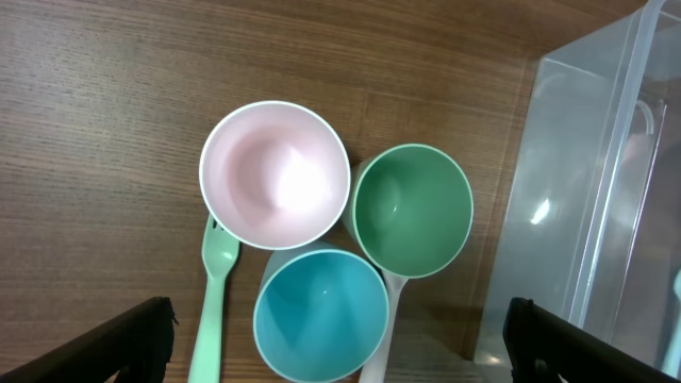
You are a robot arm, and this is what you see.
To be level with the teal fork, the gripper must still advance 0.134 m.
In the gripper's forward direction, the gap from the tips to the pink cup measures 0.166 m.
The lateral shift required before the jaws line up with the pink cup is 0.048 m to the left.
